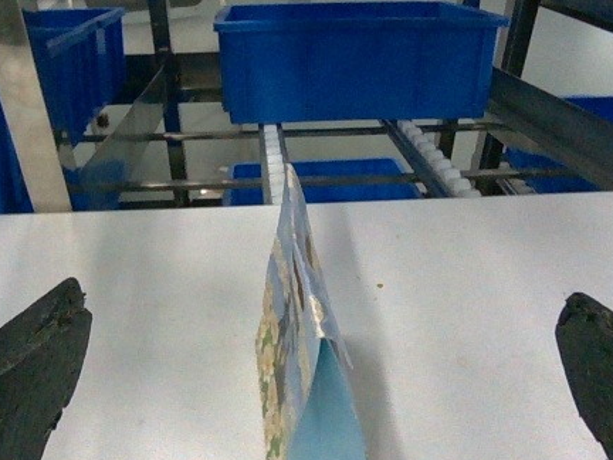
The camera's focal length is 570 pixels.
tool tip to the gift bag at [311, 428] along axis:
9 cm
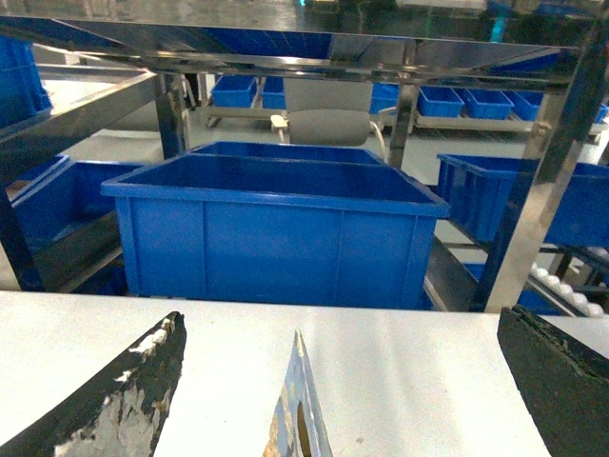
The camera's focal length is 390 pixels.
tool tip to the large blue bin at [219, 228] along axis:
38 cm
